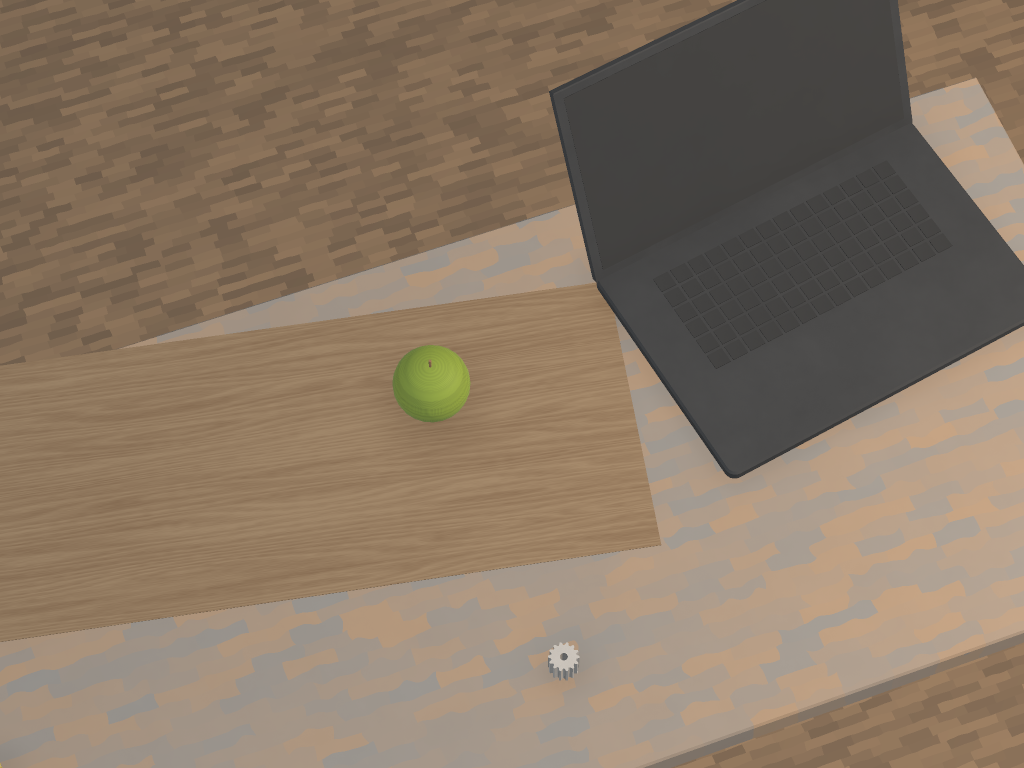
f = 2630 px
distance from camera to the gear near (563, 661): 2.27 metres
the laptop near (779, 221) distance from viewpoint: 2.50 metres
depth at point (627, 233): 2.45 metres
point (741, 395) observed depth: 2.41 metres
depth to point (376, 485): 2.38 metres
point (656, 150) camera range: 2.41 metres
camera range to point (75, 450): 2.40 metres
